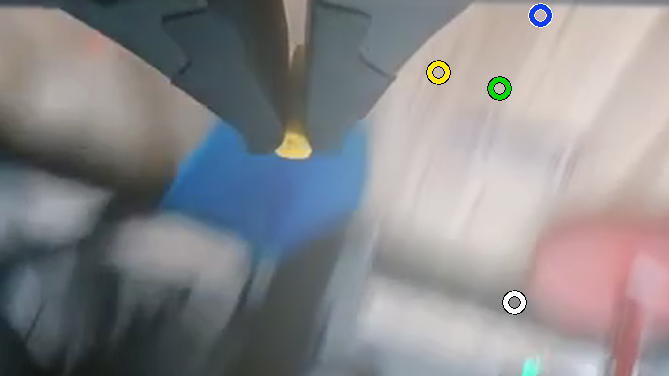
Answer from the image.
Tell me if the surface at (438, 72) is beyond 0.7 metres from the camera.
no
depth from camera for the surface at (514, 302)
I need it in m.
0.585 metres
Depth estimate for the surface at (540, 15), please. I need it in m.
0.362 metres
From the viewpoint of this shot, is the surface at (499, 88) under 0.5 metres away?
yes
